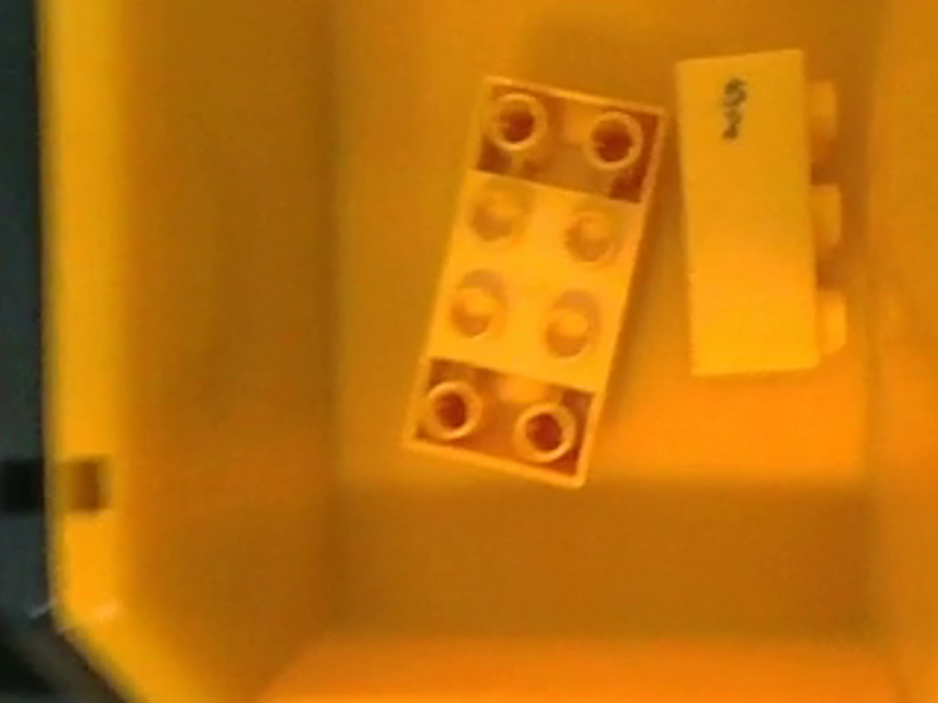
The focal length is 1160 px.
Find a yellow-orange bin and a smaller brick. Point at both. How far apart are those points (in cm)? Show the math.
Yellow-orange bin: at (177, 233), depth ≈ 15.8 cm
Smaller brick: at (751, 213), depth ≈ 17.3 cm
Offset in the image plane ≈ 8.2 cm
Depth offset = 17.3 - 15.8 = 1.5 cm
Distance = √(offset in the image plane² + depth offset²) = √(8.2² + 1.5²) = 8.3 cm
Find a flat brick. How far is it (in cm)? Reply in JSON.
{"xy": [536, 275], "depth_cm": 18.9}
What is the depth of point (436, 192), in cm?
21.3
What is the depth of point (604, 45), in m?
0.21
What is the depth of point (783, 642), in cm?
20.3
